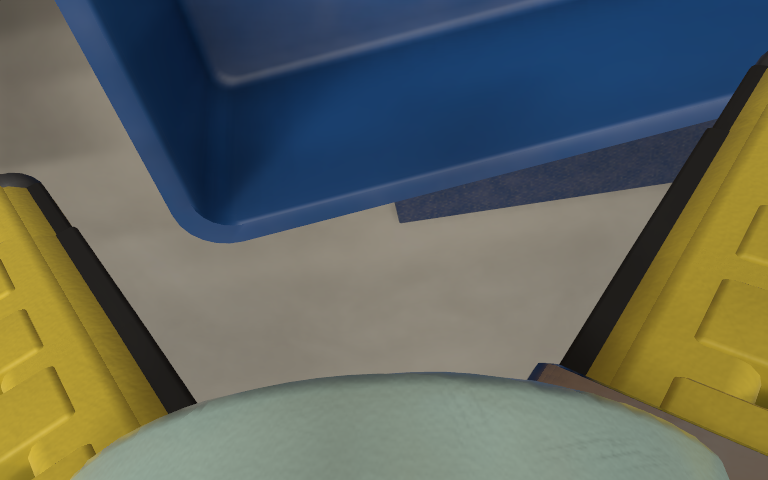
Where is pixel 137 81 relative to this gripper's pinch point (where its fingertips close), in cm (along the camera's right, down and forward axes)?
(-9.2, -4.9, 13.1)

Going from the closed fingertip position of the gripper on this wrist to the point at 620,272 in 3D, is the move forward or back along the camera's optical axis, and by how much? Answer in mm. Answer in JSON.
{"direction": "back", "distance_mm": 43}

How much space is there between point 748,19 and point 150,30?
281mm

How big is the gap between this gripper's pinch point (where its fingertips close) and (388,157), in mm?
190

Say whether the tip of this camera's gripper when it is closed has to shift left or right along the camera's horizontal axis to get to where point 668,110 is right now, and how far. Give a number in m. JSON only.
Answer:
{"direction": "right", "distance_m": 0.122}

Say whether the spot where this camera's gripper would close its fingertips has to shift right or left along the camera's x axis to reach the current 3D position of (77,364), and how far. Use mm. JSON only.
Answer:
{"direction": "left", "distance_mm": 36}

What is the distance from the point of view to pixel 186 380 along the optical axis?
199.9 centimetres

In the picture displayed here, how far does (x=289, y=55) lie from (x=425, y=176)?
13.4cm

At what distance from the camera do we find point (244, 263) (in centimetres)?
166.7

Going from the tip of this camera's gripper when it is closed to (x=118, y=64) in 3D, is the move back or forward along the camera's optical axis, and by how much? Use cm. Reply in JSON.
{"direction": "forward", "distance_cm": 12.0}

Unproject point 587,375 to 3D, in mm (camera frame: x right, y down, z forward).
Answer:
(20, 13, 66)

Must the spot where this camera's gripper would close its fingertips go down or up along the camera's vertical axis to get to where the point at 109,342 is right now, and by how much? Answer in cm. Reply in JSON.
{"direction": "down", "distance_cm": 2.2}

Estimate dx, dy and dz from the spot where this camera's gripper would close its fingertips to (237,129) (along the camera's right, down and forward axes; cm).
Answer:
(-7.7, -4.8, 23.1)

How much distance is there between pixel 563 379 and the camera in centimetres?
6.2

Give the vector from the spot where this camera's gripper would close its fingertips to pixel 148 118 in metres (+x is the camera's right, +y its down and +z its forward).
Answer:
(-0.090, -0.036, 0.136)

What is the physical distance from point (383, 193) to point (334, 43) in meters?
0.12

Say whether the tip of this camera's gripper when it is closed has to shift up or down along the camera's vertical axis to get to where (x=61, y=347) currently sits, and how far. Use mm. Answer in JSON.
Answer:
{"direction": "down", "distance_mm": 22}

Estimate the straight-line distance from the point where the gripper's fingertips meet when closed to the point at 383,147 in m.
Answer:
0.20

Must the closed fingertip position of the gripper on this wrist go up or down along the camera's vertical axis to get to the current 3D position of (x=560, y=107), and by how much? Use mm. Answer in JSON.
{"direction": "up", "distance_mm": 51}

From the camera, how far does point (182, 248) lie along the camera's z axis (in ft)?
5.35
